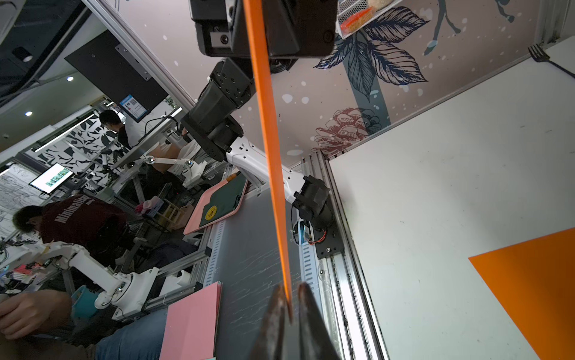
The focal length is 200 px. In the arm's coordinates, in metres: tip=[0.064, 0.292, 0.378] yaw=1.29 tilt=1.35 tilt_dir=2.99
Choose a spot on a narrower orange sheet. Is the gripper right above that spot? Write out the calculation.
Narrower orange sheet: pixel (528, 271)
Going straight down, the gripper lands: below the picture
Error right in the picture: about 0.230 m
Error up in the picture: about 0.114 m
Picture right, in the arm's axes = (cos(yaw), sin(yaw)) = (cos(1.29), sin(1.29)) = (0.277, 0.961)
Picture up, in the arm's axes = (-sin(yaw), cos(yaw)) = (-0.961, 0.277)
Move = error right * picture right + error up * picture up = 0.230 * (0.277, 0.961) + 0.114 * (-0.961, 0.277) = (-0.046, 0.253) m
Goal = tip + move = (0.064, 0.292) + (-0.046, 0.253) = (0.018, 0.545) m
Length of the move = sqrt((-0.046)^2 + 0.253^2) = 0.257 m
Lined up (within 0.02 m)? 0.257 >= 0.02, so no
